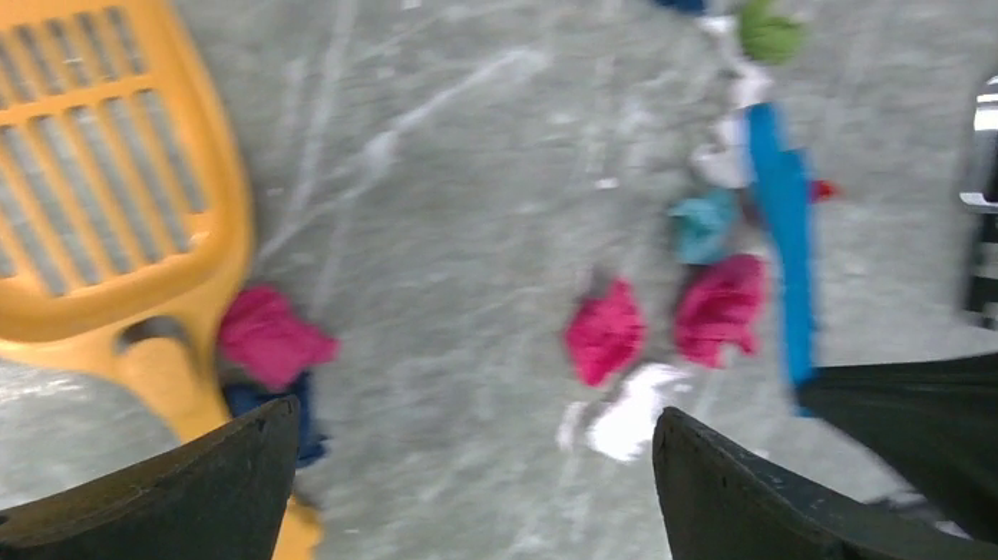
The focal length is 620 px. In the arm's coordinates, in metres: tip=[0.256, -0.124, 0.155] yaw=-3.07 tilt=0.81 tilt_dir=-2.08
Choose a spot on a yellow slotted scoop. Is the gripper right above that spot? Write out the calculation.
Yellow slotted scoop: at (73, 209)
Where the gripper would land: (322, 311)
Offset right in the image ~ -0.086 m
Offset up in the image ~ 0.044 m
Image right, in the arm's axes = (cos(yaw), sin(yaw)) = (cos(-3.07), sin(-3.07)) = (-0.997, -0.072)
Image up, in the arm's axes = (-sin(yaw), cos(yaw)) = (0.072, -0.997)
Move = offset right * image right + offset up * image up = -0.086 * (-0.997, -0.072) + 0.044 * (0.072, -0.997) = (0.089, -0.038) m
Goal = tip + move = (0.256, -0.124) + (0.089, -0.038) = (0.345, -0.162) m
Distance to move = sqrt(0.089**2 + (-0.038)**2) = 0.097 m
Lined up (within 0.02 m)? 0.097 >= 0.02, so no
